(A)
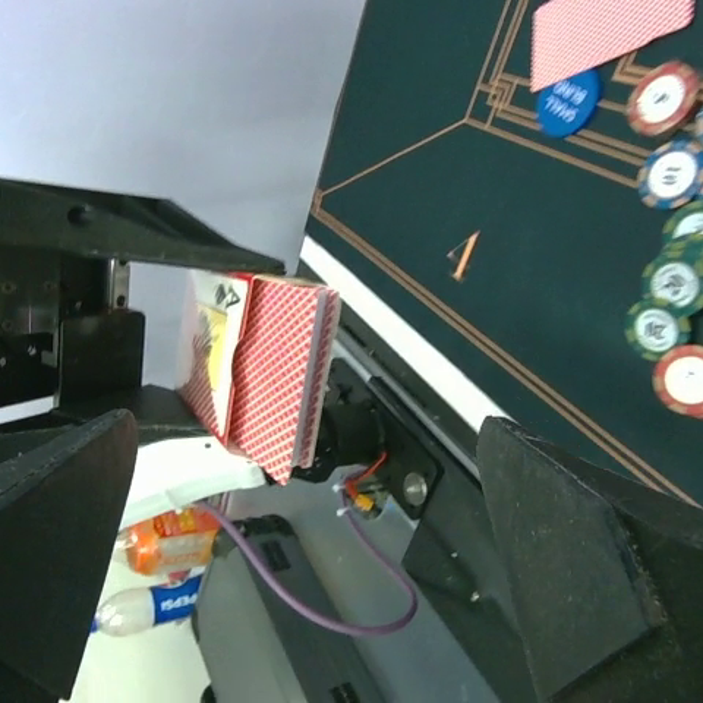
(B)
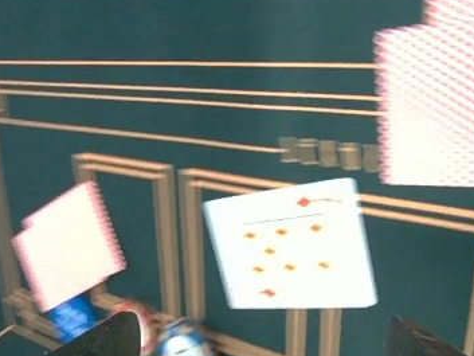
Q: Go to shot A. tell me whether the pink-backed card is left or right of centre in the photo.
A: right
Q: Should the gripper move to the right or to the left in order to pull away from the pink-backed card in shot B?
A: right
